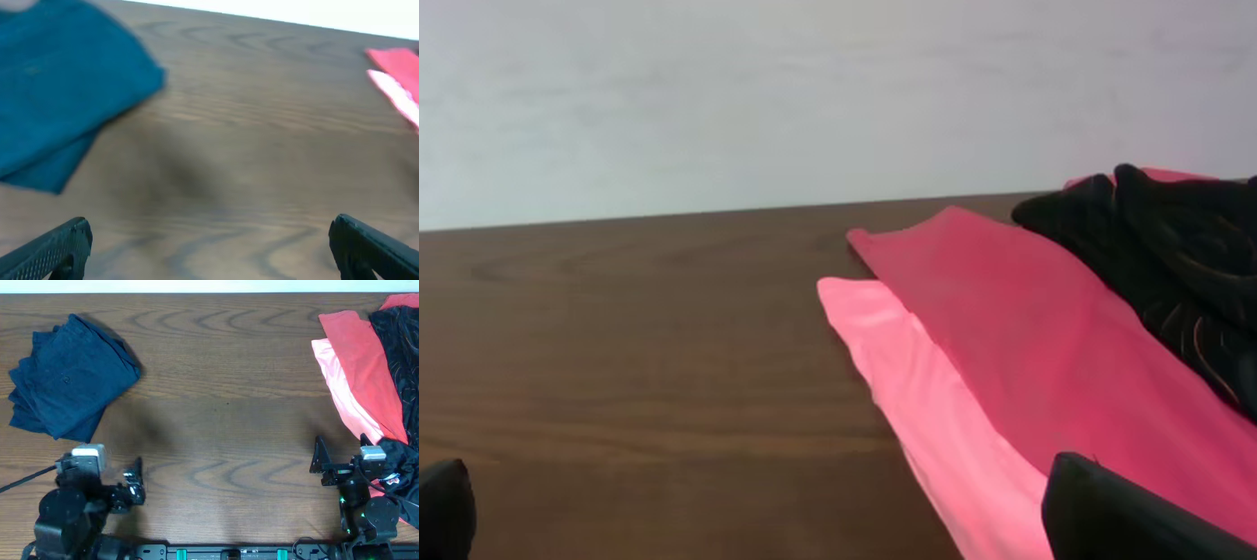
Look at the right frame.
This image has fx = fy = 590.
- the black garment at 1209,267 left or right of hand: Right.
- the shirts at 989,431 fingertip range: 256 millimeters.
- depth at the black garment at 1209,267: 399 millimeters.
